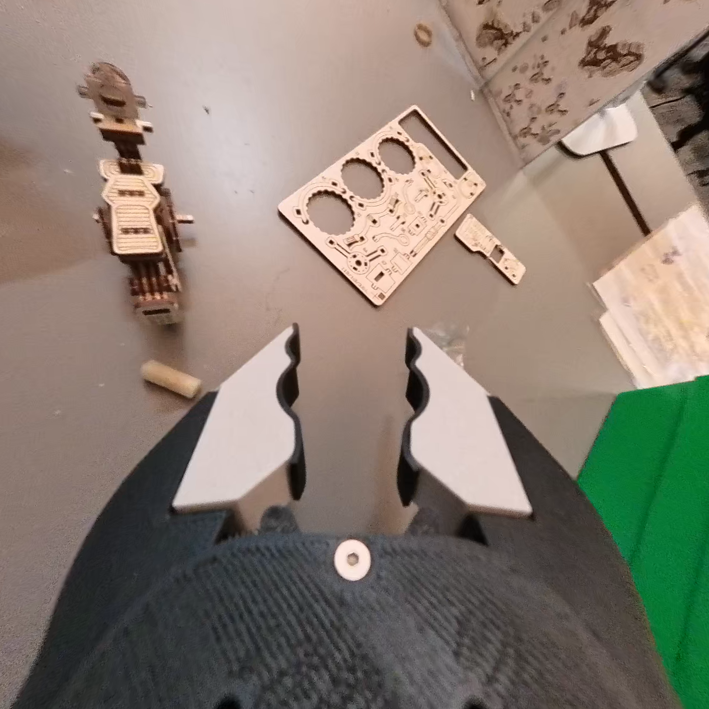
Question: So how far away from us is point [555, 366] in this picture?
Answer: 24 centimeters

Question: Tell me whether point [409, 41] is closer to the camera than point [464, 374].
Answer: no

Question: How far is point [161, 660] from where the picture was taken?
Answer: 4 centimeters

